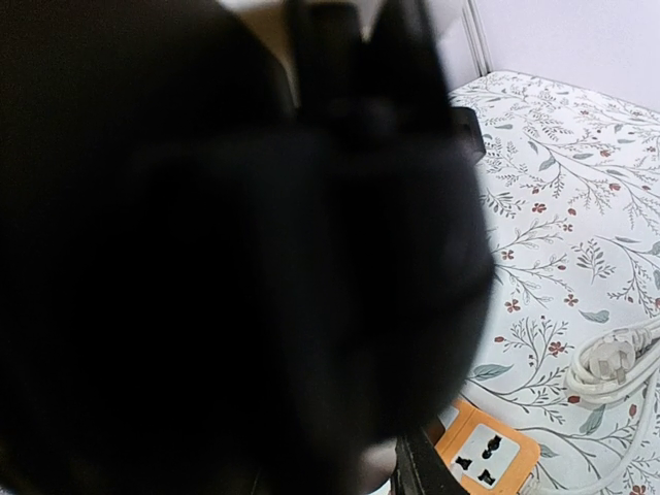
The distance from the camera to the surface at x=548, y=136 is 16.9 inches.
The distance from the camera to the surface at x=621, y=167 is 12.9 inches.
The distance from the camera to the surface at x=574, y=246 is 11.4 inches.
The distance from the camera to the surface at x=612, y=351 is 6.9 inches.
